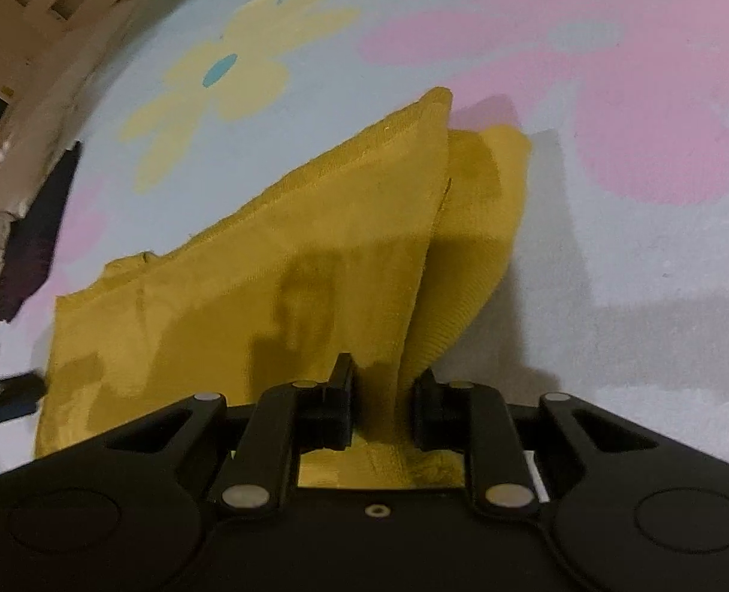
Straight-line distance, the surface at (435, 14) to the surface at (623, 351): 249 mm.
Comparing the surface at (461, 314) with the surface at (319, 101), the nearer to the camera is the surface at (461, 314).
Of the pair the surface at (435, 14) and the surface at (623, 351), the one farther out is the surface at (435, 14).
Between the surface at (498, 310) and the surface at (485, 401), the one closer to the camera is the surface at (485, 401).
